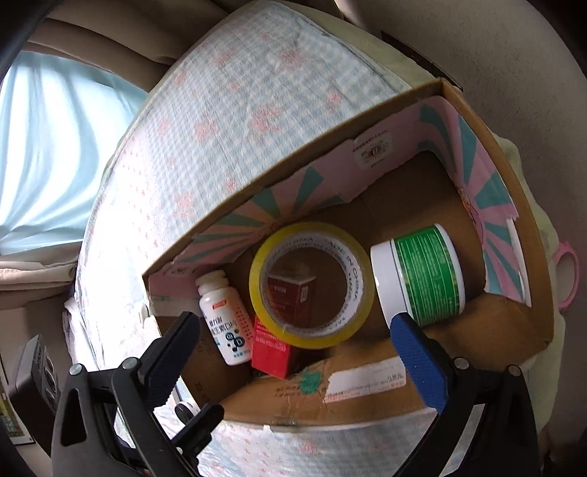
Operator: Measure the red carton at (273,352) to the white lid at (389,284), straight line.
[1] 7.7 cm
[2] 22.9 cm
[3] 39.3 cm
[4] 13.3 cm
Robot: [4] 13.3 cm
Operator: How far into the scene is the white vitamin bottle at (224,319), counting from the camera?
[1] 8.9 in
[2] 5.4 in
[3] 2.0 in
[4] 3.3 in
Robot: [1] 8.9 in
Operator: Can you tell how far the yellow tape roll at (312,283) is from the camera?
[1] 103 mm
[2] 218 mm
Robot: [2] 218 mm
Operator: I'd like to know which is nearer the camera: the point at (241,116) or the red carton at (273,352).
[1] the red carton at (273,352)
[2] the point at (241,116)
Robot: [1] the red carton at (273,352)
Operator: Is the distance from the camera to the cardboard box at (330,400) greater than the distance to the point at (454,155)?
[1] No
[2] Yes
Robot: [2] Yes
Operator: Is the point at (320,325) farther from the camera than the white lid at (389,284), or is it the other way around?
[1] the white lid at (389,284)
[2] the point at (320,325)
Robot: [2] the point at (320,325)
